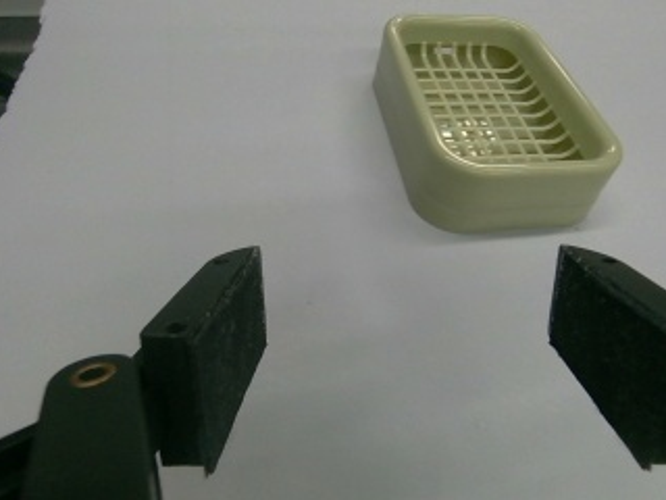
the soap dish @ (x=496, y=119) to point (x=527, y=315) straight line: 101mm
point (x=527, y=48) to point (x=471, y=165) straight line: 113mm
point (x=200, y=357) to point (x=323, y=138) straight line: 168mm
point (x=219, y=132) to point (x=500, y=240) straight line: 139mm
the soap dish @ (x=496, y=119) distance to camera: 216mm
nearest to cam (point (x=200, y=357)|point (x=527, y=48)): point (x=200, y=357)
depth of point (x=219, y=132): 219mm
